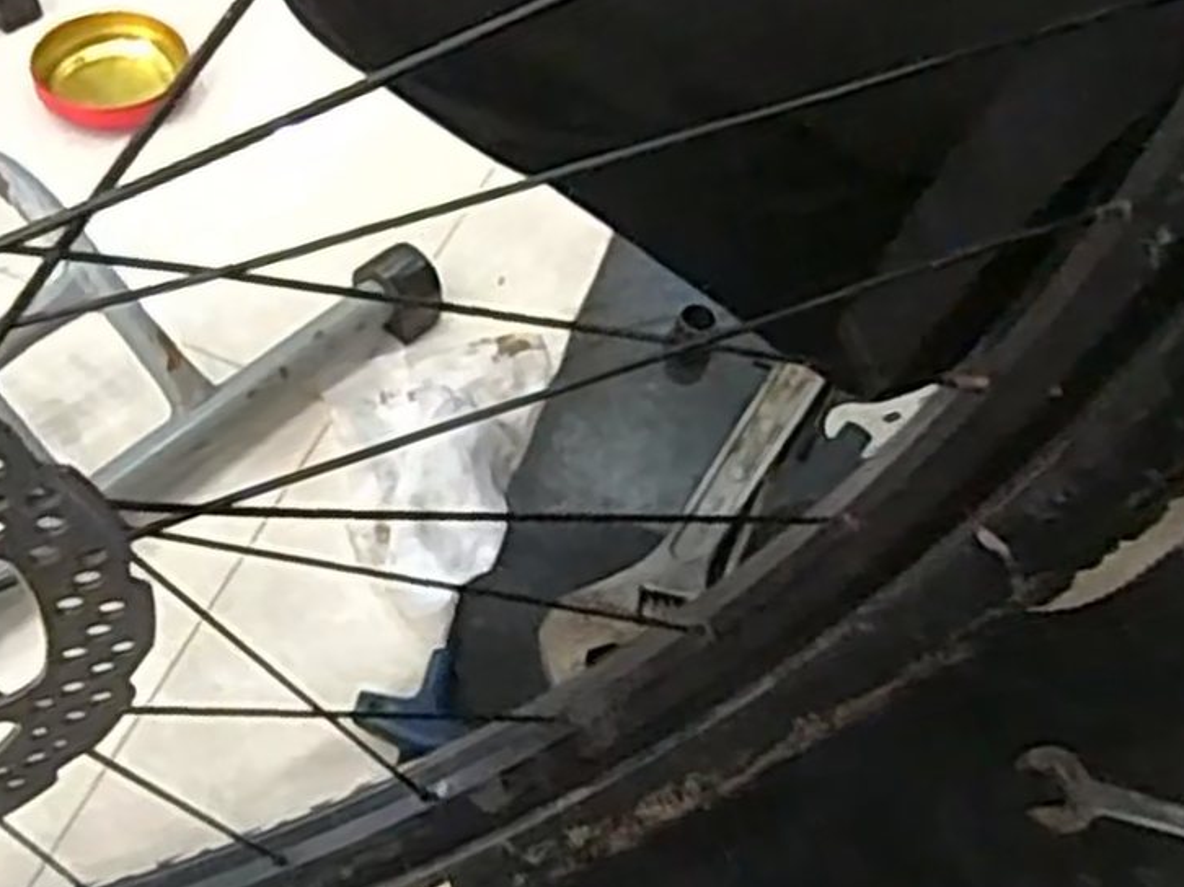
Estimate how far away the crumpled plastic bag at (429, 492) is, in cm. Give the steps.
Edges: (441, 341), (443, 616)
Physical size ≈ 14.3 cm
Size in pixels = √((443 - 441)² + (616 - 341)²) = 275 px
Focal length ≈ 1240 px
Distance = focal length · physical size / size in pixels = 1240 · 14.3 / 275 = 64.5 cm
